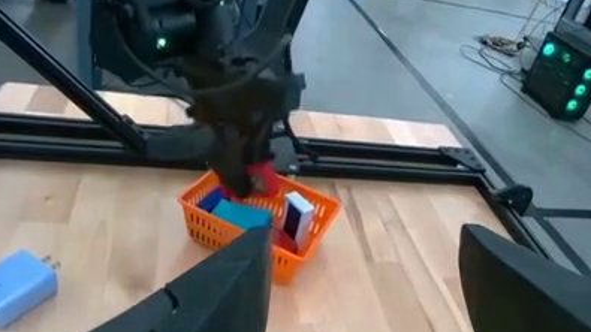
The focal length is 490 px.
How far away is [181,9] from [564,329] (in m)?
0.399

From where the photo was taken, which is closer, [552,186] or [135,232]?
[135,232]

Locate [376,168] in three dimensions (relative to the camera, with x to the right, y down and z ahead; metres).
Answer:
(0.121, 0.003, 0.719)

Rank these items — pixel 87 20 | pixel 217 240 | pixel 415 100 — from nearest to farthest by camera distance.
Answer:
pixel 217 240
pixel 87 20
pixel 415 100

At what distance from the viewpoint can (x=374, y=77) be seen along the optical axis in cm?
322.9

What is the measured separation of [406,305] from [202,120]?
0.294 m

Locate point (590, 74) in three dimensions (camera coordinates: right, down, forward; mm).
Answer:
(1968, -614, 3110)

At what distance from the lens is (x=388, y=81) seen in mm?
3229

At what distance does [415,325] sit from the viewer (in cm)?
50.9

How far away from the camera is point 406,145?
80.1 centimetres

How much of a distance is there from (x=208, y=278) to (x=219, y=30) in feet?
1.263

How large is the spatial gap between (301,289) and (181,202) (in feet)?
0.511

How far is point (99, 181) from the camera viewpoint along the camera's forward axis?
1.967ft

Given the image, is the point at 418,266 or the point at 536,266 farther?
the point at 418,266

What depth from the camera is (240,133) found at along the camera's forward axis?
482 millimetres

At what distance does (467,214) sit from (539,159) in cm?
238.2

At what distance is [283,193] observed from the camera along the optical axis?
0.577 meters

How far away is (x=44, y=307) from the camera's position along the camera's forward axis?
1.468ft

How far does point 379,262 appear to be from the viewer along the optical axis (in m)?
0.576

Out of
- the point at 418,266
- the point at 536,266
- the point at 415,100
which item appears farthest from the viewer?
the point at 415,100

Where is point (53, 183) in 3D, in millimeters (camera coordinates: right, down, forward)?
(-281, 20, 581)

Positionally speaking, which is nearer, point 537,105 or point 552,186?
point 552,186

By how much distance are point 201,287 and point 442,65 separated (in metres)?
3.856
